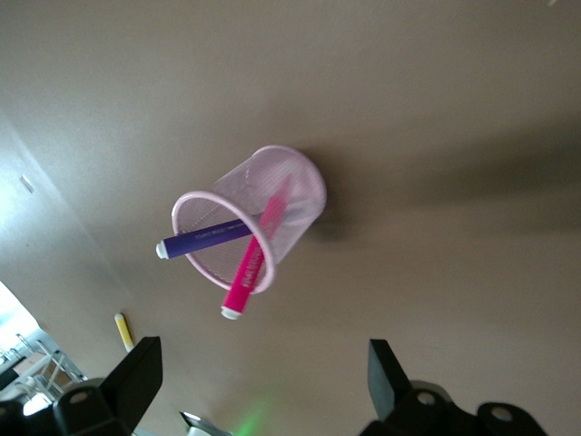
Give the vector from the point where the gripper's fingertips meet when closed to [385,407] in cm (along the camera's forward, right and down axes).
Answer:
(-4.2, 4.3, 0.6)

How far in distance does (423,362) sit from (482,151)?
232 millimetres

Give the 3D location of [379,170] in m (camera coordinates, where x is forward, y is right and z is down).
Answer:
(0.267, 0.066, -0.037)

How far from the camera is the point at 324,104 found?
0.854 feet

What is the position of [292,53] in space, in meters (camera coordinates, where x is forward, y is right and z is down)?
(0.252, 0.000, -0.120)

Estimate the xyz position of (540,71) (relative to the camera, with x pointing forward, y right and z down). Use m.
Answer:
(0.190, 0.135, -0.081)

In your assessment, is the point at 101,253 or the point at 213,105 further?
the point at 101,253

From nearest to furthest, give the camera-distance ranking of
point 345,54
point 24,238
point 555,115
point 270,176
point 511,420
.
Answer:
point 511,420 → point 555,115 → point 345,54 → point 270,176 → point 24,238

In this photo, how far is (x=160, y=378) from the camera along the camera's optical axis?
0.481ft

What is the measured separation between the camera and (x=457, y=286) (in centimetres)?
28.9

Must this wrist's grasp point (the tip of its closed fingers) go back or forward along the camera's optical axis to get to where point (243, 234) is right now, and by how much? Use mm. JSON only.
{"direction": "forward", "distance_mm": 113}

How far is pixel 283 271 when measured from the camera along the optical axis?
38.6cm

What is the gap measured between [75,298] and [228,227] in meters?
0.726

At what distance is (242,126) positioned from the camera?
0.309m

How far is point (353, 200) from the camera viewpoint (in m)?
0.293

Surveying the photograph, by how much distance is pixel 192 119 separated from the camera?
0.332m

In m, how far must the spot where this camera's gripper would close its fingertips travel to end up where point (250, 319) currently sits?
0.324

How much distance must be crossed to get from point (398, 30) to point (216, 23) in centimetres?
14.0

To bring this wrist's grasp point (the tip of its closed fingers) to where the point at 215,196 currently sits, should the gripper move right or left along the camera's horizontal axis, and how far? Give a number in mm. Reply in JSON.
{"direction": "left", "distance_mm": 40}

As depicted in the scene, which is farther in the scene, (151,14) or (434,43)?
(151,14)

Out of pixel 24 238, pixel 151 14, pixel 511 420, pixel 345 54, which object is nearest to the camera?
pixel 511 420

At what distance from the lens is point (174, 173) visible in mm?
389

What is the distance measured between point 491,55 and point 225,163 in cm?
23.3

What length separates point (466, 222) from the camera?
10.07 inches

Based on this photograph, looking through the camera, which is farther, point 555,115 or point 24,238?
point 24,238

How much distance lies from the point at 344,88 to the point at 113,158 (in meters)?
0.316

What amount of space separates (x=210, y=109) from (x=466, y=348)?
31.9cm
